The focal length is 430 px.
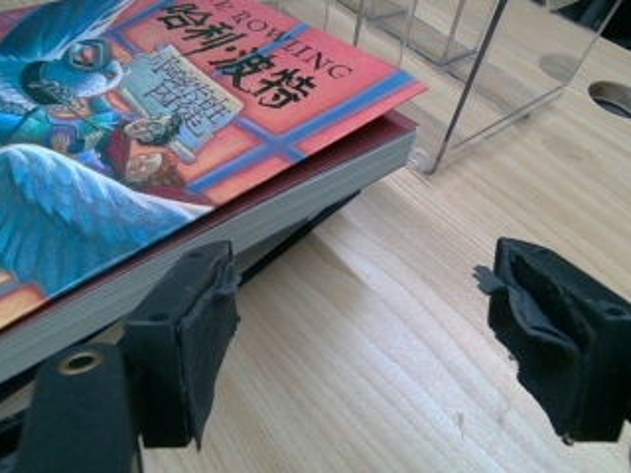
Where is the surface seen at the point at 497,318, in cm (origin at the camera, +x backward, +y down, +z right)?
(-9.4, 1.8, 4.0)

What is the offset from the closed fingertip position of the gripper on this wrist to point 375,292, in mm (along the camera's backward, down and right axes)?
(-96, 21, 17)

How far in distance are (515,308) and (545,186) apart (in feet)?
0.69

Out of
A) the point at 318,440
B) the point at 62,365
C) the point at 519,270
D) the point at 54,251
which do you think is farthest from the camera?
the point at 318,440

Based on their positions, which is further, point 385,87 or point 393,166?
point 393,166

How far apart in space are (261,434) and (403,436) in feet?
0.18

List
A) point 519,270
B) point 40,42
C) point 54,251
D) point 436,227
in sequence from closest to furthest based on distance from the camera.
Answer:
point 519,270 < point 54,251 < point 40,42 < point 436,227

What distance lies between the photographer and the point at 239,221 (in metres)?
0.14

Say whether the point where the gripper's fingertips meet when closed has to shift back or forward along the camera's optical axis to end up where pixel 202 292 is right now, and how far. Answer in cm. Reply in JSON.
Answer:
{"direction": "back", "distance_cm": 3.4}

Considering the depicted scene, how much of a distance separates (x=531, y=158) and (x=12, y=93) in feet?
0.92

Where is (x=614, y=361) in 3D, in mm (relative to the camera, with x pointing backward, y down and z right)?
(-67, 20, 48)

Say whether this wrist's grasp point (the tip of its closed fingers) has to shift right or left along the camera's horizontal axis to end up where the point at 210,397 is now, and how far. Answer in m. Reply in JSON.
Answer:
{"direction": "left", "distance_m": 0.032}

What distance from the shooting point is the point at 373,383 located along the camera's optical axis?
182 millimetres

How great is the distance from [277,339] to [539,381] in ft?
0.42

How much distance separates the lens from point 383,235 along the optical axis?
22.9cm

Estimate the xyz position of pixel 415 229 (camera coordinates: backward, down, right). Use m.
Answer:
(-0.234, -0.004, 0.055)

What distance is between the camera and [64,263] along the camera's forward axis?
11.7cm

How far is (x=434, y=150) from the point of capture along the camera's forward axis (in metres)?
0.27

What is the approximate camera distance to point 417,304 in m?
0.21

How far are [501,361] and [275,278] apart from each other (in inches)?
4.39

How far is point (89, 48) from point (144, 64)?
2.9 centimetres

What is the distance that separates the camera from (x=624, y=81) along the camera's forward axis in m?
0.35

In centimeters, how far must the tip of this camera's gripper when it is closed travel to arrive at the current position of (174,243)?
5.5

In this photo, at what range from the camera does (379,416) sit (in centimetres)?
17.4

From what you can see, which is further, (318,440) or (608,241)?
(608,241)

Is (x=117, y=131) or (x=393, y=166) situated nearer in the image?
(x=117, y=131)

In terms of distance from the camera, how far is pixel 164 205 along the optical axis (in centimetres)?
12.8
